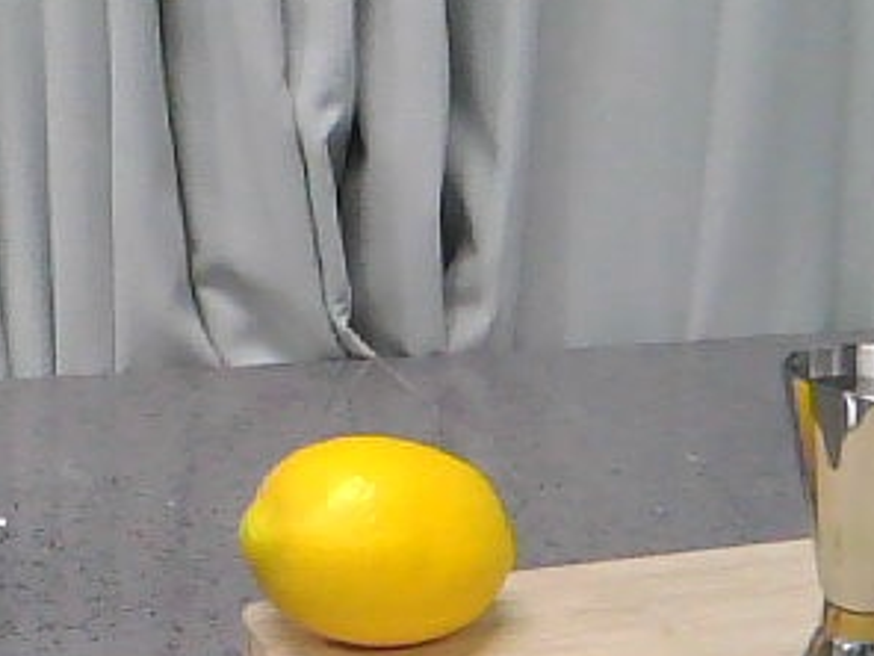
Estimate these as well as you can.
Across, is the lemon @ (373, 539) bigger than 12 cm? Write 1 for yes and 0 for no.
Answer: 0
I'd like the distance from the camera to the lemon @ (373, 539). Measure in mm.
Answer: Estimated at 416 mm.
